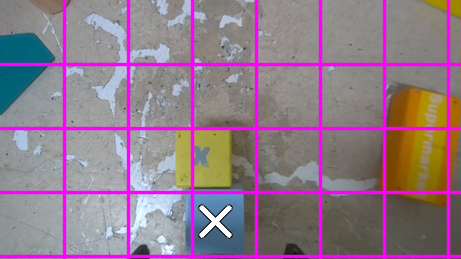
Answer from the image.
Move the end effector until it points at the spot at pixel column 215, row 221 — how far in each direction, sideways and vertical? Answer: 0.1 centimetres to the right; 0.4 centimetres up
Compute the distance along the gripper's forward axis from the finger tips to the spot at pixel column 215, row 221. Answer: 1.5 centimetres
